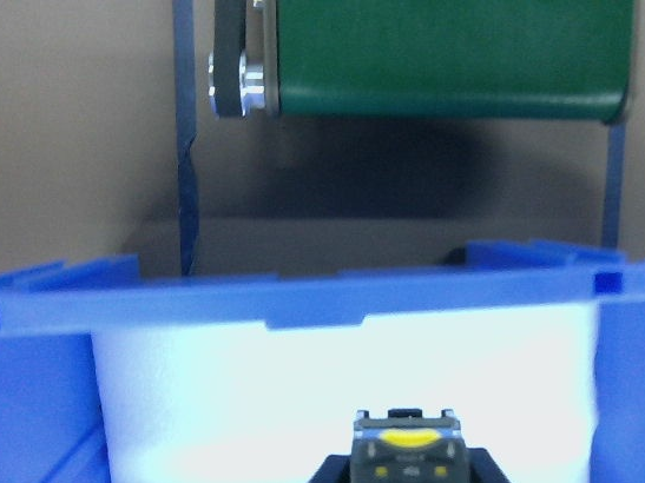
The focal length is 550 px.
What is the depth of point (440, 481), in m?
0.13
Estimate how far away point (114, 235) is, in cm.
28.9
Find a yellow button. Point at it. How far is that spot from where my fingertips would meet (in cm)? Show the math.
Where the fingertips would meet: at (404, 481), depth ≈ 16.0 cm
Yellow button: at (396, 436), depth ≈ 14.6 cm
Ahead = object depth - fingertip depth = 14.6 - 16.0 = -1.4 cm
Right of the fingertips ≈ -0.3 cm
Down from the fingertips ≈ -1.7 cm
Straight-line distance = sqrt(ahead^2 + right^2 + down^2) = sqrt((-1.4)^2 + (-0.3)^2 + (-1.7)^2) = 2.2 cm
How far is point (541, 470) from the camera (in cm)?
30.1
